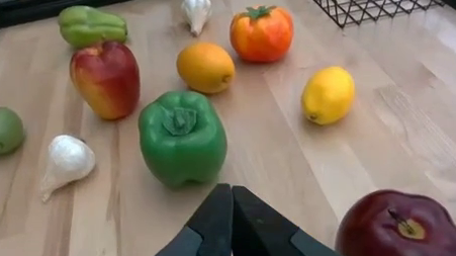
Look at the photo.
To switch this shot from landscape to portrait, suppose you rotate it a quarter turn to the left, counterclockwise. Would the tomato at (263,24) then sit above or below the green pepper at (184,145)?
above

If the gripper ignored the item closer to the image's bottom edge, which of the green pepper at (184,145) or the tomato at (263,24) would it pick?
the tomato

To move the view from the green pepper at (184,145) over to the lemon at (328,93), should the frame pan left or right?
right

Sweeping a ruler's edge bottom-to-top across the picture, which object does it meet first, the lemon at (328,93) or the green pepper at (184,145)?
the green pepper

